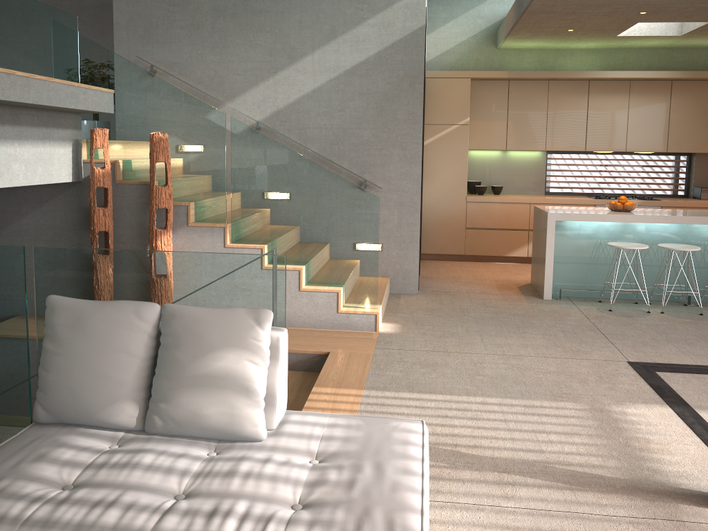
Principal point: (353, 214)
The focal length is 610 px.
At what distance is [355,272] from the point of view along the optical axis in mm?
5129

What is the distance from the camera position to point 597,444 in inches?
124

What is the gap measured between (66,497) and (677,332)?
489 centimetres

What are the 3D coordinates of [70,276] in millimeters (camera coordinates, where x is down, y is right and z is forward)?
(322, -1455, 3139)

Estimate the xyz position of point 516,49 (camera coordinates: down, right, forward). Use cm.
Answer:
(-232, 228, 861)

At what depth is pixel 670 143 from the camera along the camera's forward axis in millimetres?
8123

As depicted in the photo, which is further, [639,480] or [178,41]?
[178,41]

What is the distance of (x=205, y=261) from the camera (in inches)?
120

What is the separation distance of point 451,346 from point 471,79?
4638 millimetres

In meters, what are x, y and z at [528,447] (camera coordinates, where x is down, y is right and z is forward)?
(1.19, 0.89, 3.12)

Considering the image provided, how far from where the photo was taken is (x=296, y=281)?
5.11m

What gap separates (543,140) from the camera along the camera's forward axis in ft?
27.3

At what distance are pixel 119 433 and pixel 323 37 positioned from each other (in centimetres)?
475

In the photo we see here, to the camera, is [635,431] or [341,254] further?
[341,254]

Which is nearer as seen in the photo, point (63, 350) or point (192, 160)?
point (63, 350)

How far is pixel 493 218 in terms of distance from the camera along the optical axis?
27.1ft

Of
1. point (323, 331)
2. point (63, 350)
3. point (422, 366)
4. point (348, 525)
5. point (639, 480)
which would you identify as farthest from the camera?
point (323, 331)

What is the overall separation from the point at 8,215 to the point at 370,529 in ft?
15.8

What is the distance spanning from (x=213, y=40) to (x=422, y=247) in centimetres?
388

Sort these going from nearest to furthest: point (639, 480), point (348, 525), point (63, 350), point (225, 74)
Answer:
point (348, 525) < point (63, 350) < point (639, 480) < point (225, 74)

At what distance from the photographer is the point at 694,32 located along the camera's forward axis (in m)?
7.28

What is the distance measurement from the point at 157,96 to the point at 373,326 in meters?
2.66

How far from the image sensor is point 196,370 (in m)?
2.32
